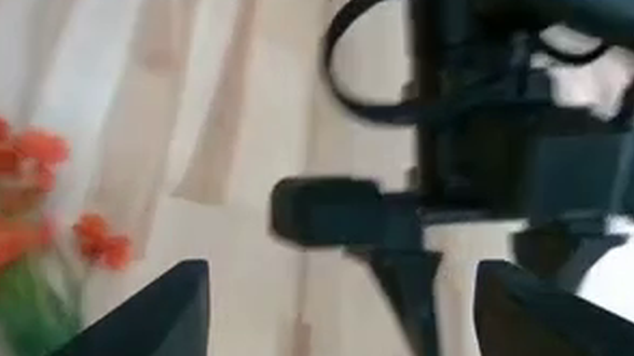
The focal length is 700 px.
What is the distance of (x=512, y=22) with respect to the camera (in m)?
0.289

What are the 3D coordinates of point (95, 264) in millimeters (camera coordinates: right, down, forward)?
(-130, 51, 407)

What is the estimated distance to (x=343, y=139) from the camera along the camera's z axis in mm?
519

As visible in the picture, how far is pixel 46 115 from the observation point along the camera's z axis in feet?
1.447

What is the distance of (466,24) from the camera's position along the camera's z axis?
11.86 inches

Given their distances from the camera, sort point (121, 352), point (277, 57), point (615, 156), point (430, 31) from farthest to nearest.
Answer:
1. point (277, 57)
2. point (430, 31)
3. point (615, 156)
4. point (121, 352)

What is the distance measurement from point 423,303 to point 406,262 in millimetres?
23

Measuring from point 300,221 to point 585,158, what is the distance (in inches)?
4.49

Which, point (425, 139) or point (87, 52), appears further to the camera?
point (87, 52)

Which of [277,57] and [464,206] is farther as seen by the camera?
[277,57]

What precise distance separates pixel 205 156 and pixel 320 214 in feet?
0.668

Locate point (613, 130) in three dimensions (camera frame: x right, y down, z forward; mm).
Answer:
(114, -18, 273)

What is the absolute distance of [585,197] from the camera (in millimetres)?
286

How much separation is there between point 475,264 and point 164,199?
0.740ft

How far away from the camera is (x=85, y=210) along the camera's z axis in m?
0.420

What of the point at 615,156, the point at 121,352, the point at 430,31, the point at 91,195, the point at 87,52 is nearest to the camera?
the point at 121,352

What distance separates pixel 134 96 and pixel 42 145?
0.322ft

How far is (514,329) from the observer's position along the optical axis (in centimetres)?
9.3

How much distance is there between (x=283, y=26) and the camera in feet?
1.800

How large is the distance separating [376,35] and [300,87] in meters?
0.095

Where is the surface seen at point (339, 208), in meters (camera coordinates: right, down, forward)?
(0.009, 0.012, 0.285)

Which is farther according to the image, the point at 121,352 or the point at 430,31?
the point at 430,31

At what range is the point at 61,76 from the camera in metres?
0.457
